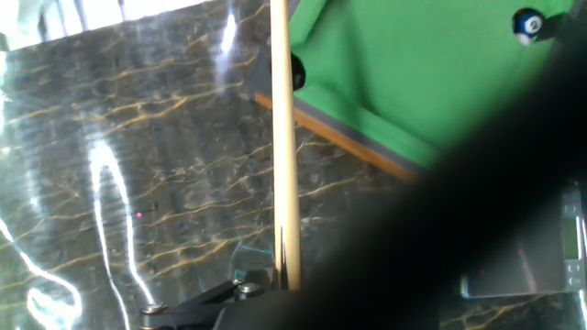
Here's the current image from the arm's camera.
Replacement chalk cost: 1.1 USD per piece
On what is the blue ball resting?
On the green pool table
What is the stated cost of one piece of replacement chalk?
1.1 USD
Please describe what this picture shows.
The picture shows a light wooden stick extending from a gripper over a dark marble-patterned surface, beside part of a small green pool table with a blue ball on it.
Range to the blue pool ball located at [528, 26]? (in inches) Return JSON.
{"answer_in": 15.7}
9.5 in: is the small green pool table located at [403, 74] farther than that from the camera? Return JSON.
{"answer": true}
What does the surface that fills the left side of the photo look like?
It is a dark, glossy, marble-patterned surface with golden veins.
